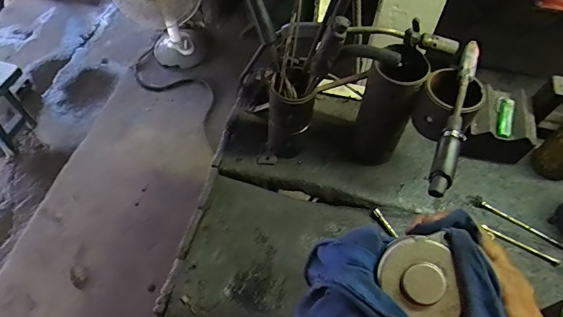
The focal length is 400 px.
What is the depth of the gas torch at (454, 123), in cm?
56.2
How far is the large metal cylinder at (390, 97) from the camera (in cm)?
74.6
